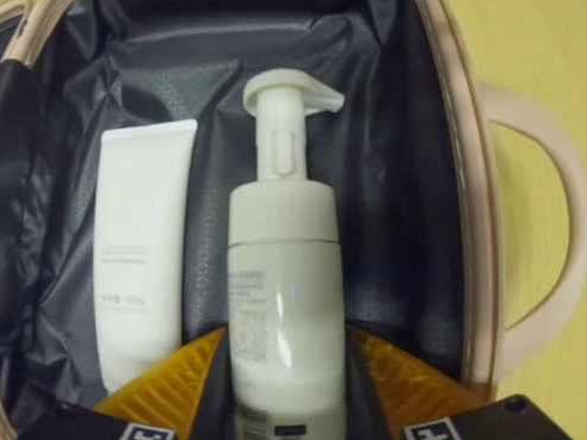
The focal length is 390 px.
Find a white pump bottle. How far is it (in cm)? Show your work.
Pixel: (282, 231)
Edges: (228, 277), (341, 276)
Span in the image = sqrt((341 - 228)^2 + (277 - 276)^2) = 113 px
Physical span ≈ 3.4 cm
Depth = focal length * physical span / span in the image = 390 * 3.4 / 113 = 11.7 cm
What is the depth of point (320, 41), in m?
0.22
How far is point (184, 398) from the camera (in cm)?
8.9
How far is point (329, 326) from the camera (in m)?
0.11
